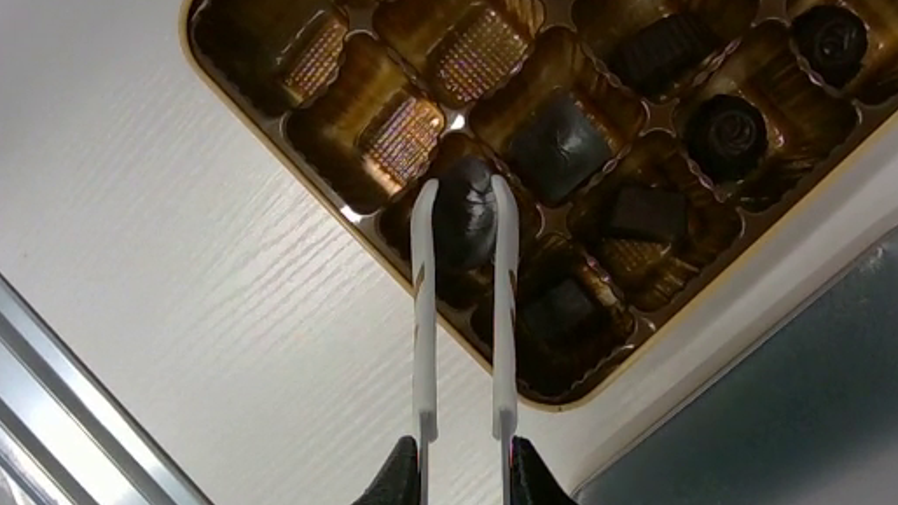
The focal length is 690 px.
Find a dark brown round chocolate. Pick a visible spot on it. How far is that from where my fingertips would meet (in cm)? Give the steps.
Where the fingertips would meet: pixel (466, 452), depth ≈ 14.9 cm
Dark brown round chocolate: pixel (830, 35), depth ≈ 21.4 cm
Ahead = object depth - fingertip depth = 21.4 - 14.9 = 6.5 cm
Right of the fingertips ≈ 11.4 cm
Down from the fingertips ≈ -12.2 cm
Total distance = √(ahead² + right² + down²) = √(6.5² + 11.4² + (-12.2)²) = 17.9 cm
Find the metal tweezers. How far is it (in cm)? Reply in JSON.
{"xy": [504, 198], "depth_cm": 19.3}
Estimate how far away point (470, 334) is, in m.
0.211
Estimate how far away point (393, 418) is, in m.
0.283
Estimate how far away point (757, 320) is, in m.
0.256
